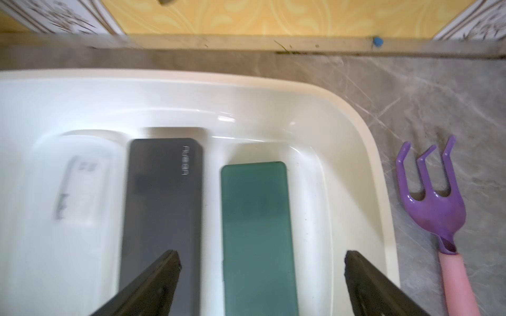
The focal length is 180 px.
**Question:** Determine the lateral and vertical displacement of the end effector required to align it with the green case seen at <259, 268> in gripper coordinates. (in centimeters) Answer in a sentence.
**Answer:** Aligning the claw with the green case seen at <259, 268> in the tool frame takes 0.1 centimeters to the right and 7.5 centimeters down.

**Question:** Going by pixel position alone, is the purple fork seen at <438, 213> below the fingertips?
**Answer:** No.

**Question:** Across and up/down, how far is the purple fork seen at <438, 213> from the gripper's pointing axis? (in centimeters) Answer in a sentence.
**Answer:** Aligning the claw with the purple fork seen at <438, 213> in gripper coordinates takes 20.5 centimeters to the right and 5.4 centimeters down.

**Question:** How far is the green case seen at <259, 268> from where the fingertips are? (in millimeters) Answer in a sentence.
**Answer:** The distance separating the green case seen at <259, 268> from the fingertips is 88 millimeters.

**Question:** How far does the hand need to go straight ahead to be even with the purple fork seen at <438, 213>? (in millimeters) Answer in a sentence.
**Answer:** The forward offset of the purple fork seen at <438, 213> from the gripper's fingertips along the approach axis is 93 millimeters.

